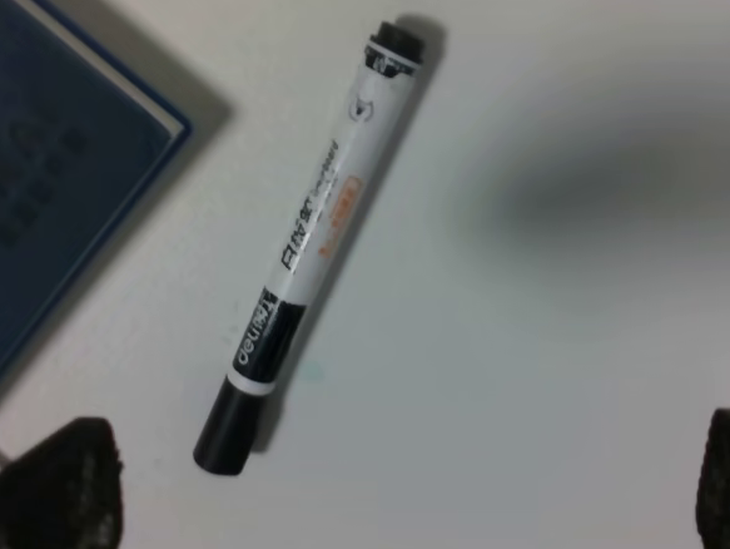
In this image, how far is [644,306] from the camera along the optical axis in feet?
0.749

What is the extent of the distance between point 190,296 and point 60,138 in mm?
59

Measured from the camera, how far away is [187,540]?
0.265 metres

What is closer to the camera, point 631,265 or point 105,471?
point 105,471

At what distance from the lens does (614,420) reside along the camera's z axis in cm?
24.1

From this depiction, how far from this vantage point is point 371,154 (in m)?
0.205

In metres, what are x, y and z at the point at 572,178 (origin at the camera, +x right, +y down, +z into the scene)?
(0.059, -0.027, 0.217)

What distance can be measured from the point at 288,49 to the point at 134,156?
0.050 m

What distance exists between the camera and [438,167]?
0.218 metres

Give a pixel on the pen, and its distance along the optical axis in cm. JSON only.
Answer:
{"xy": [314, 247], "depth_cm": 21.2}

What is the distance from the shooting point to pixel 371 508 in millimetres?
257

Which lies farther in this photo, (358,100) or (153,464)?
(153,464)

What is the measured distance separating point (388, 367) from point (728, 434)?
0.138 metres

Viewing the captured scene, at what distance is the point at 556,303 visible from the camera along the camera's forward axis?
0.229m

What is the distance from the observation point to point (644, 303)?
0.228 metres

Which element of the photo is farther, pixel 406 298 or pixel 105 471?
pixel 406 298

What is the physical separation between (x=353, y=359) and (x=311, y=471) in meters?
0.044

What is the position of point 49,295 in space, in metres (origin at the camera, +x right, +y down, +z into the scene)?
(-0.092, 0.006, 0.226)
